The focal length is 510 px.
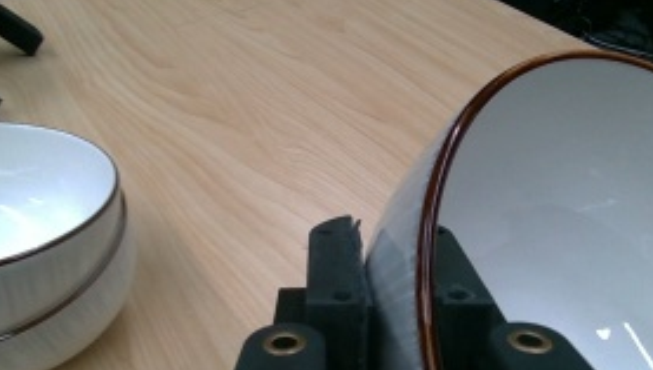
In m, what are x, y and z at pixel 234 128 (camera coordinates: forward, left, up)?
(0.382, 0.067, 0.041)

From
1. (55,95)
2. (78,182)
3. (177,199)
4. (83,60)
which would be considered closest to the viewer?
(78,182)

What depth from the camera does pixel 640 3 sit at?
68.79 inches

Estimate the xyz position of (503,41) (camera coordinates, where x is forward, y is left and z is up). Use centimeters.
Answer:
(49.1, -16.7, 13.5)

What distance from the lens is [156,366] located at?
0.243 m

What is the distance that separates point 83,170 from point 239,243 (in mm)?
99

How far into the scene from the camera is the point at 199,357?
24.7 cm

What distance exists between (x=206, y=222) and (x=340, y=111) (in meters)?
0.145

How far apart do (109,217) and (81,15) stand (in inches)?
14.84

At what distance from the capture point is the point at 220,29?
0.493 m

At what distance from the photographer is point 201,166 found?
351 mm

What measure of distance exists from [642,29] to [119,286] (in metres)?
2.124

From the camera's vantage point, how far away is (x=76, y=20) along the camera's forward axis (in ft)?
1.649

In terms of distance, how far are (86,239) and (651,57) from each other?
1.971 m

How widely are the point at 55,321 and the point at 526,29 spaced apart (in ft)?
1.583

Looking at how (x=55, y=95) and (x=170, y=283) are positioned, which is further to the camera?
(x=55, y=95)

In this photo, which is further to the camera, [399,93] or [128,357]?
[399,93]

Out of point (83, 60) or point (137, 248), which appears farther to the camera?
point (83, 60)

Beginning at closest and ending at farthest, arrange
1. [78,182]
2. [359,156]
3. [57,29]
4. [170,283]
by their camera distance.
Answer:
[78,182] → [170,283] → [359,156] → [57,29]

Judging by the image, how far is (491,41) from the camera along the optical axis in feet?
1.607

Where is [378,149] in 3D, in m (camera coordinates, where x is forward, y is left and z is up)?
(0.369, -0.037, 0.025)

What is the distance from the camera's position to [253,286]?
0.279m

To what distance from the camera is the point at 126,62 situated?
1.471 feet
